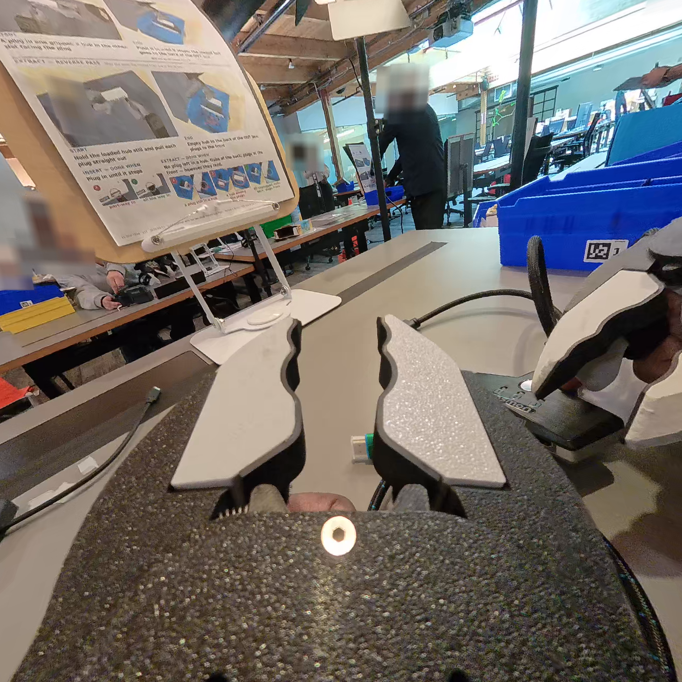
For this image, determine the depth of the spot at [658, 598].
Options: 0.12 m | 0.06 m
0.12 m
What is the true 3D distance from the spot at [491, 438] to the spot at [179, 145]?
Options: 0.51 m | 0.78 m
0.51 m
How far away from the viewer does the spot at [491, 438] sit?
Options: 0.03 m | 0.02 m | 0.01 m | 0.07 m
0.07 m
How far into the scene is the spot at [637, 169], counting from the camera?
Options: 0.45 m | 0.65 m
0.45 m
